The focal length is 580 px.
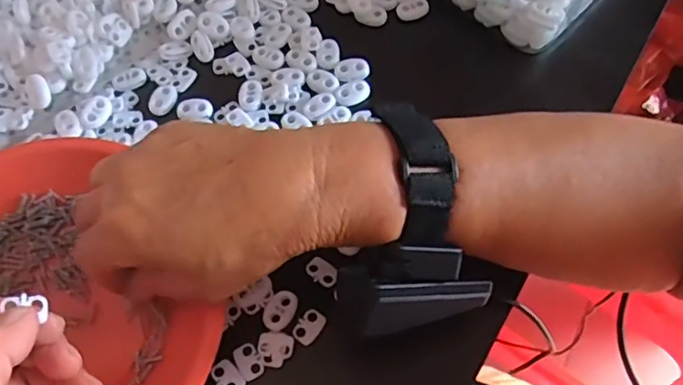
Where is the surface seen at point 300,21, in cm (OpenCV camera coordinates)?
(-2.8, -11.6, 39.6)

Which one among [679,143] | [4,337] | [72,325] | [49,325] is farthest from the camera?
[72,325]

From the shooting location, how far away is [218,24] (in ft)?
1.269

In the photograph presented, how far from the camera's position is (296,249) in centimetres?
25.0

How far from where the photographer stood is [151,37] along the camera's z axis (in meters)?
0.397

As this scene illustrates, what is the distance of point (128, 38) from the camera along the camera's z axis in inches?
15.24

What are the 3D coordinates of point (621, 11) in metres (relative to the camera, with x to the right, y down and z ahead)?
(0.187, -0.121, 0.394)

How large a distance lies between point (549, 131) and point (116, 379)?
251mm

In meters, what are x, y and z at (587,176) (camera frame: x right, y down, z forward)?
(0.110, -0.007, 0.263)

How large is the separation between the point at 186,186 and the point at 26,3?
0.769 ft

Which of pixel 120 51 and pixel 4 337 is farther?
pixel 120 51

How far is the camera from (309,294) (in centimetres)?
31.6

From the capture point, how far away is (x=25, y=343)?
22.5cm

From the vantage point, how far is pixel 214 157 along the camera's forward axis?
25.3 centimetres

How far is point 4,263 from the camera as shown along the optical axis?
0.325 m

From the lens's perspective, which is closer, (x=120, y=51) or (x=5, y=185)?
(x=5, y=185)

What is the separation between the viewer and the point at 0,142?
36.4 cm

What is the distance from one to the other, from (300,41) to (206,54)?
0.209 ft

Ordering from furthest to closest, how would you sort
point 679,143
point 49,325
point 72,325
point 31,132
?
point 31,132, point 72,325, point 679,143, point 49,325

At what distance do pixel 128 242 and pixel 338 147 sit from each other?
0.322 feet

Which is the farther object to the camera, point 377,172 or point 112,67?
point 112,67

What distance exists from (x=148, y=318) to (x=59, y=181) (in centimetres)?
10.2
